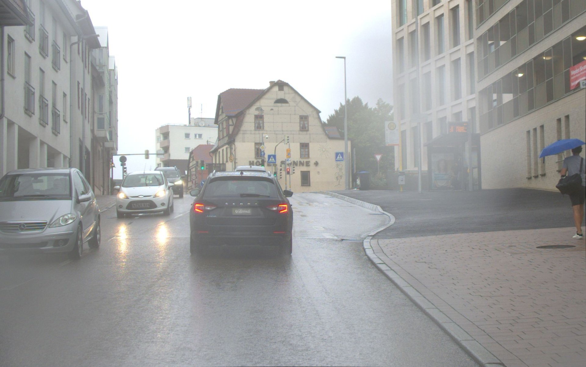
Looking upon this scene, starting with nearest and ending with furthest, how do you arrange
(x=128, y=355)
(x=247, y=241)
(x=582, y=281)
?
(x=128, y=355)
(x=582, y=281)
(x=247, y=241)

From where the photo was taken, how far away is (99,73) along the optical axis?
59444mm

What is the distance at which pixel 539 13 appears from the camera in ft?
154

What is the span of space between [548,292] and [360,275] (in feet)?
11.3

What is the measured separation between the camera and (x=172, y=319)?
10625 mm

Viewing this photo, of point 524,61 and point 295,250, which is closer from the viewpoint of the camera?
point 295,250

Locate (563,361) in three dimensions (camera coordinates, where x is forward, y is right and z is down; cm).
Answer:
(809, 211, 139)

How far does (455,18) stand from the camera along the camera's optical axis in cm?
7562

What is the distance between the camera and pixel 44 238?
17907 millimetres

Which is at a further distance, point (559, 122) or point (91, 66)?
point (91, 66)

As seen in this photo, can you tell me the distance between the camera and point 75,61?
158 feet

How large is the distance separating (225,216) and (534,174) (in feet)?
109

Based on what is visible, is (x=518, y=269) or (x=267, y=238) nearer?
(x=518, y=269)

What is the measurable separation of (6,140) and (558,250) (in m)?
20.9

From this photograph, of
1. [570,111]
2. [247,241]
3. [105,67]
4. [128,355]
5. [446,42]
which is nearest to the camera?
[128,355]

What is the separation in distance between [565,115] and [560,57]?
2566 mm

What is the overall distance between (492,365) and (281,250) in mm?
9229

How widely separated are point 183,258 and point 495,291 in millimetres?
6223

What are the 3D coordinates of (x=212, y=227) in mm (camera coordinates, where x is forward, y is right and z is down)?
(17083, -1286, 781)

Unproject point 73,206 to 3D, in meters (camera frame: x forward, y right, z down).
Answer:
(18.18, -3.78, 0.46)

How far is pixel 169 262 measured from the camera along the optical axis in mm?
17041

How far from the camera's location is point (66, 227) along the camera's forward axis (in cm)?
1796

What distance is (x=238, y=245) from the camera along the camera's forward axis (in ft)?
56.0
